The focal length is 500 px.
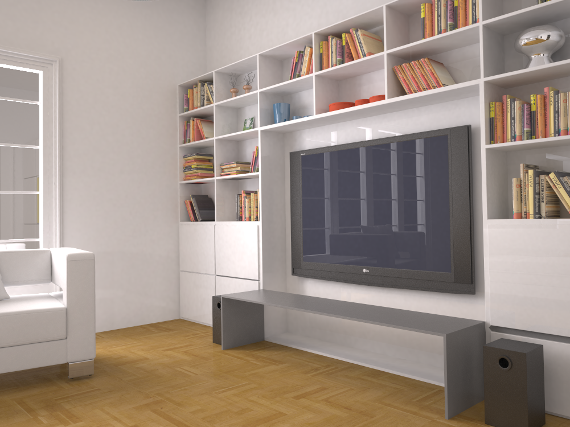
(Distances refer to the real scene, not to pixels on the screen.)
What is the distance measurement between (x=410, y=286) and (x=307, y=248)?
101cm

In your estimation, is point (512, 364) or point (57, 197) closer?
point (512, 364)

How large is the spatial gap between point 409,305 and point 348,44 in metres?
1.96

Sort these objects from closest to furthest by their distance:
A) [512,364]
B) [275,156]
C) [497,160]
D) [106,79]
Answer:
[512,364], [497,160], [275,156], [106,79]

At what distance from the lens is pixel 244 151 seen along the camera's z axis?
498 centimetres

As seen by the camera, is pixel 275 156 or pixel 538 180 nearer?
pixel 538 180

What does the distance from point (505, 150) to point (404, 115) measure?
0.84m

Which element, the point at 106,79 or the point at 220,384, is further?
the point at 106,79

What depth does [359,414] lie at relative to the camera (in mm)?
2685

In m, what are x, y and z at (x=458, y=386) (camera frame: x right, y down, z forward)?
(0.92, 0.91, 2.68)

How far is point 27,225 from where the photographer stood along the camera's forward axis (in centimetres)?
438

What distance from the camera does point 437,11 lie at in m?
3.16

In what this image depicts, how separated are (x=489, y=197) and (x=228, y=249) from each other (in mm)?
2504

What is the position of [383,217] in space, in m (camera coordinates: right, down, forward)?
(0.71, 0.03, 3.66)

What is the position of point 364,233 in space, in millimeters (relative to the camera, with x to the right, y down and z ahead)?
(594, 151, 3791)

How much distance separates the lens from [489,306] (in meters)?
2.88

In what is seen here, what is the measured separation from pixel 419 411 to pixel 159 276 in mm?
3209

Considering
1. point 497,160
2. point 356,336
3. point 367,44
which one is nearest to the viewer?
point 497,160

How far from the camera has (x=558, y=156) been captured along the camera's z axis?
2863 mm

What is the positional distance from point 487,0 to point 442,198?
1220 millimetres

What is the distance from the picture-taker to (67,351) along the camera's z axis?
329 cm

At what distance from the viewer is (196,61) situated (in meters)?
5.52

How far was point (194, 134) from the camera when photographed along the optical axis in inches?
206
